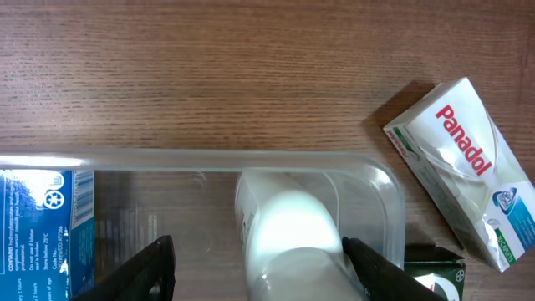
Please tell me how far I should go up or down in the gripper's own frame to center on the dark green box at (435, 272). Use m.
down by 0.067
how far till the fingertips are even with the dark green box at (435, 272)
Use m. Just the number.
0.049
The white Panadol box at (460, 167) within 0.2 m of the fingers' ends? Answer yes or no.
Yes
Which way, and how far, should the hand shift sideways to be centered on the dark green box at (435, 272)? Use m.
right by 0.105
